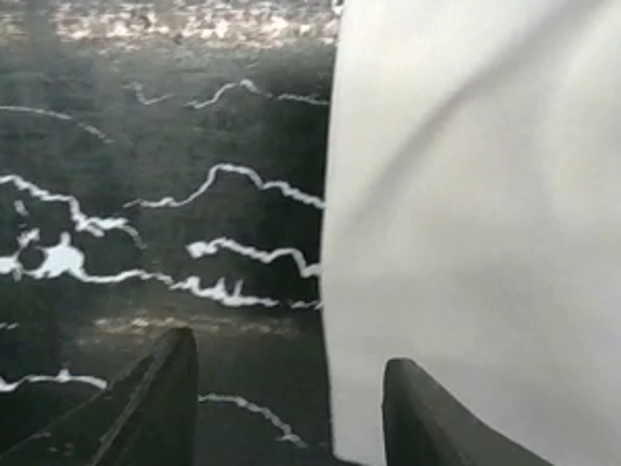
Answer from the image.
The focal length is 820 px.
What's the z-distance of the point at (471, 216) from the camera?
Approximately 17 centimeters.
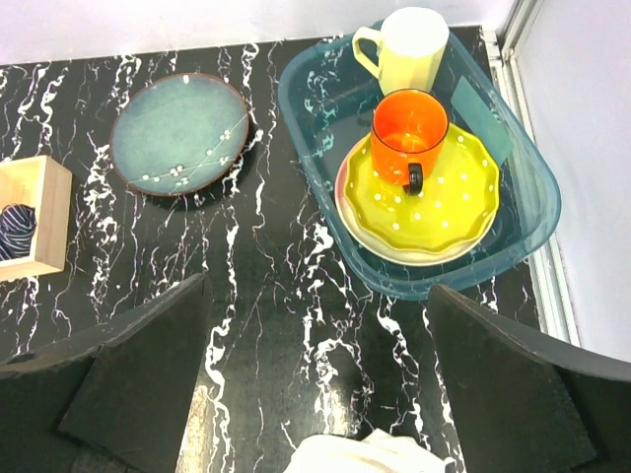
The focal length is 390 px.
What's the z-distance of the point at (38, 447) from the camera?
Approximately 6 centimeters.
